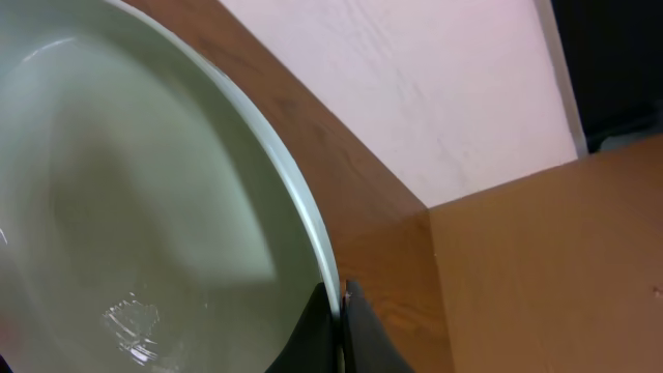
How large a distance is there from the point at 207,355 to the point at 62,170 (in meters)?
0.092

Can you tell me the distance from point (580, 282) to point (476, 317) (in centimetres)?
17.7

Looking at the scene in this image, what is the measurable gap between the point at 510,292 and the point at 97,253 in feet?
2.086

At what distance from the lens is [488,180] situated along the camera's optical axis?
0.723 metres

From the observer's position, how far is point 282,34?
50.5 cm

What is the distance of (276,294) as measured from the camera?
0.367 feet

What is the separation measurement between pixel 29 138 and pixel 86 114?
0.031 m

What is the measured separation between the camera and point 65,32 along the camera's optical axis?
0.109 meters

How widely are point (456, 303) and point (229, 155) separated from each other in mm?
651

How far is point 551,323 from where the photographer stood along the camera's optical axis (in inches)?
20.60

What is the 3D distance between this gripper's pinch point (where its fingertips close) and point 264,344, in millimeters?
39

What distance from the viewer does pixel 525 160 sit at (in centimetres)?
67.4

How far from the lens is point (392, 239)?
61.4 cm

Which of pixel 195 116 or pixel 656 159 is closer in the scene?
pixel 195 116

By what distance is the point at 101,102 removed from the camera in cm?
11.6

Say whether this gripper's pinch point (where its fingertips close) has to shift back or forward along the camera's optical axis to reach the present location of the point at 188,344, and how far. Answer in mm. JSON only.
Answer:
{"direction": "forward", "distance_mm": 36}

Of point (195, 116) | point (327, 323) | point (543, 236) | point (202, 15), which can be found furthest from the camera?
point (543, 236)

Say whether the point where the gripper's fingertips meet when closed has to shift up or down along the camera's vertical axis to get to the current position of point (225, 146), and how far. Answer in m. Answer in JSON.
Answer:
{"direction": "up", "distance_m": 0.047}

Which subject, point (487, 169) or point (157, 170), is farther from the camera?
point (487, 169)

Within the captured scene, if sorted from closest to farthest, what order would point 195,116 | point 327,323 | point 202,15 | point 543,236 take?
point 327,323 → point 195,116 → point 202,15 → point 543,236

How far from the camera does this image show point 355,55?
0.523 m

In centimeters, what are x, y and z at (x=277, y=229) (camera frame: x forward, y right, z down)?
(10.5, -1.6, 1.4)

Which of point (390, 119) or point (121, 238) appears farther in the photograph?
point (390, 119)

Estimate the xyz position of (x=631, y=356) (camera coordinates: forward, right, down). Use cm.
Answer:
(44.2, 40.0, 22.7)

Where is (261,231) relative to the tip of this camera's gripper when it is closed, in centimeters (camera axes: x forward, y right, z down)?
(1.4, -2.1, -2.0)

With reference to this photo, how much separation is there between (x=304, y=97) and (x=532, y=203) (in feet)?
1.593

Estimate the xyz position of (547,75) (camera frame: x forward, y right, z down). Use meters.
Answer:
(0.533, 0.350, -0.176)
